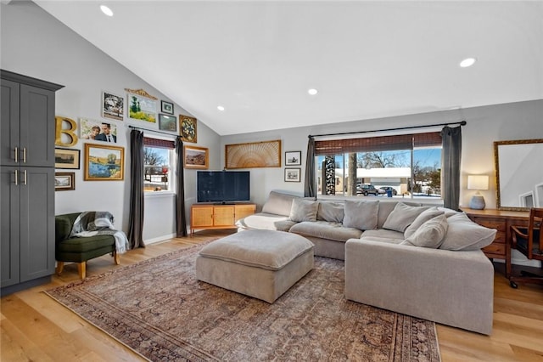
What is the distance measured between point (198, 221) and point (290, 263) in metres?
2.88

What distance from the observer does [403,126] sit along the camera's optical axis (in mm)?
4062

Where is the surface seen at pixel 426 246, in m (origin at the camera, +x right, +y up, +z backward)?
(1.36, -0.57, -2.10)

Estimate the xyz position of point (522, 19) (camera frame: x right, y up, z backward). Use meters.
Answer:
(2.41, 1.55, -2.29)

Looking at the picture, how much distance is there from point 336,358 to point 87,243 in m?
2.98

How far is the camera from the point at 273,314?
2.10m

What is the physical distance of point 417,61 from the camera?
2914 millimetres

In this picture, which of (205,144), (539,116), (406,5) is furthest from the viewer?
(205,144)

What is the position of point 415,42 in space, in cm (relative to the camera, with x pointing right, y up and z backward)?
(161, 154, -267)

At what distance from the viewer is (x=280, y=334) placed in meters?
1.83

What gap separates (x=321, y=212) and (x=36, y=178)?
12.9 ft

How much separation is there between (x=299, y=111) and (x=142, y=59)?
106 inches

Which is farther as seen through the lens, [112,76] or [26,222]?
[112,76]

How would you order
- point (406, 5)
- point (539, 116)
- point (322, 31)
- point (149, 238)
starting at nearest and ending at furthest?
point (406, 5) < point (322, 31) < point (539, 116) < point (149, 238)

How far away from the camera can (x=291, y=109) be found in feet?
14.6

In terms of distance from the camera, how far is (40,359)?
5.20 feet

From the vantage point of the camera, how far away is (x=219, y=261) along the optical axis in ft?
8.48

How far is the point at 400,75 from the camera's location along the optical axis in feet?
10.4

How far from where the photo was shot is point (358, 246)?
2.26 metres

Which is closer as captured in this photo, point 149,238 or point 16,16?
point 16,16

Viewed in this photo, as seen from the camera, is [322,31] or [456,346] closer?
[456,346]

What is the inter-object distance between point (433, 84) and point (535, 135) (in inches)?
61.4

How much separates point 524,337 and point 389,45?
2964 millimetres
